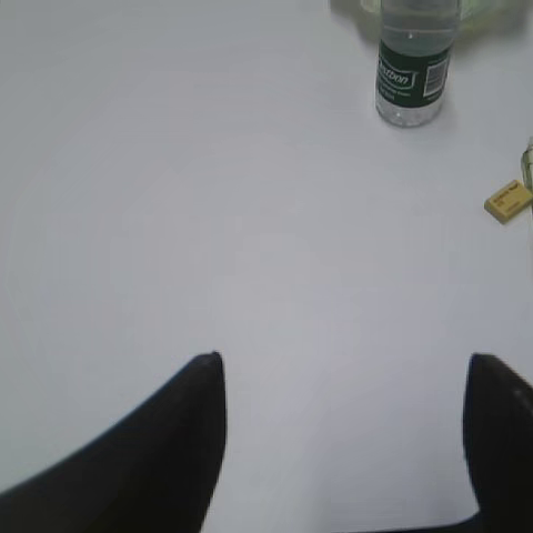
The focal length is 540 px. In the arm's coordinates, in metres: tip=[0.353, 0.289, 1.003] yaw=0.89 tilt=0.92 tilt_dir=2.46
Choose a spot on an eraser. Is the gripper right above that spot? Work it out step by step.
Eraser: pixel (514, 197)
Spot straight below the gripper: (335, 515)
Offset right in the picture: about 0.137 m
Offset up in the picture: about 0.219 m
Picture right, in the arm's axes = (cos(yaw), sin(yaw)) = (cos(0.89), sin(0.89)) = (0.629, 0.777)
Picture up, in the arm's axes = (-sin(yaw), cos(yaw)) = (-0.777, 0.629)
Move = offset right * picture right + offset up * picture up = 0.137 * (0.629, 0.777) + 0.219 * (-0.777, 0.629) = (-0.084, 0.244) m
Goal = tip + move = (0.353, 0.289) + (-0.084, 0.244) = (0.269, 0.533) m
Distance to move = sqrt((-0.084)^2 + 0.244^2) = 0.258 m
Lined up (within 0.02 m)? 0.258 >= 0.02, so no
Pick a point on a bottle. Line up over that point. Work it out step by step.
Bottle: pixel (421, 28)
Spot straight below the gripper: (335, 515)
Offset right in the picture: about 0.060 m
Offset up in the picture: about 0.303 m
Picture right, in the arm's axes = (cos(yaw), sin(yaw)) = (cos(0.89), sin(0.89)) = (0.629, 0.777)
Picture up, in the arm's axes = (-sin(yaw), cos(yaw)) = (-0.777, 0.629)
Move = offset right * picture right + offset up * picture up = 0.060 * (0.629, 0.777) + 0.303 * (-0.777, 0.629) = (-0.198, 0.237) m
Goal = tip + move = (0.353, 0.289) + (-0.198, 0.237) = (0.155, 0.526) m
Distance to move = sqrt((-0.198)^2 + 0.237^2) = 0.309 m
Lined up to begin with (within 0.02 m)? 0.309 >= 0.02, so no
